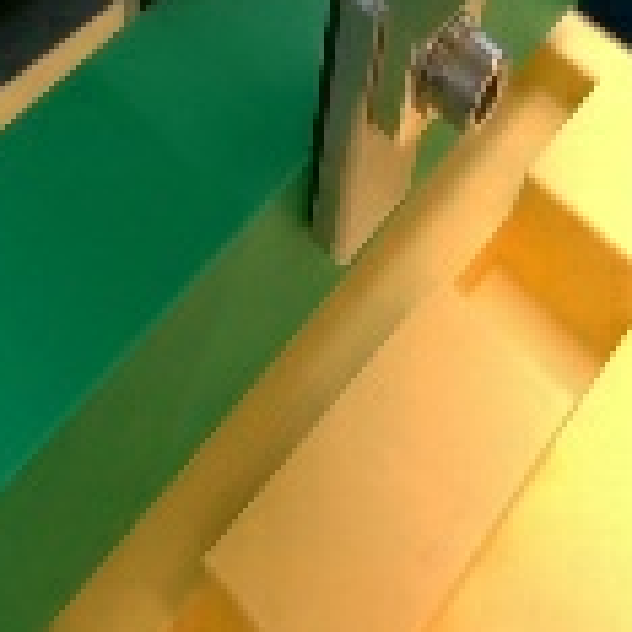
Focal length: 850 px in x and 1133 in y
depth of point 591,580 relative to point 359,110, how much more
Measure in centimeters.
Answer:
5.4
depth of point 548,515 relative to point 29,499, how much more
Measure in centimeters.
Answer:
6.9
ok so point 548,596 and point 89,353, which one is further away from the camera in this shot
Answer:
point 548,596
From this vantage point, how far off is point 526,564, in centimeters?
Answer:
16.7
